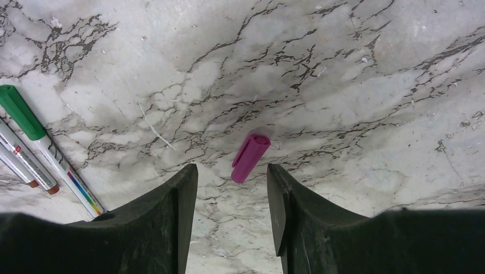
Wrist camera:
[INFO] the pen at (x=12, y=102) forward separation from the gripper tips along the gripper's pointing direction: 0.05 m.
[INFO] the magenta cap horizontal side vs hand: Right.
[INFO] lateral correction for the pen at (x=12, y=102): Left.
